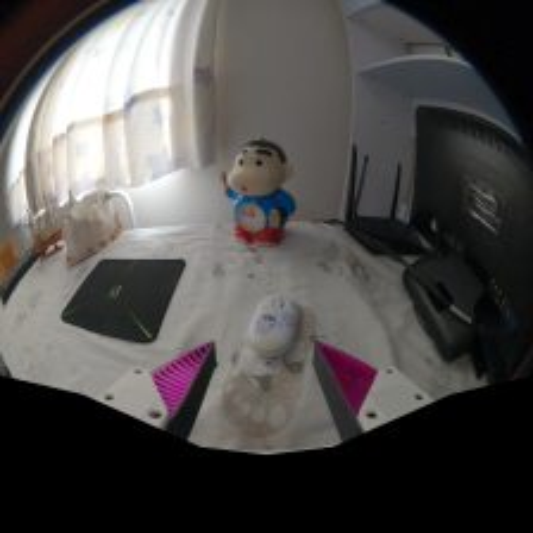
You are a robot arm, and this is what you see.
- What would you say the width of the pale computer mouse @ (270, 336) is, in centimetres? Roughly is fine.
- 7 cm or so.
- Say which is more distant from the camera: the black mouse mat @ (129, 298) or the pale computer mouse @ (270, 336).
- The black mouse mat is further.
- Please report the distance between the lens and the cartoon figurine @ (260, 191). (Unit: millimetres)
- Close to 369 mm.
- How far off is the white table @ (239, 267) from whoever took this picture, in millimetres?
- About 388 mm from the camera.
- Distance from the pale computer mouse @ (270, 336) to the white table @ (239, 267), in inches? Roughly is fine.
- 7 in
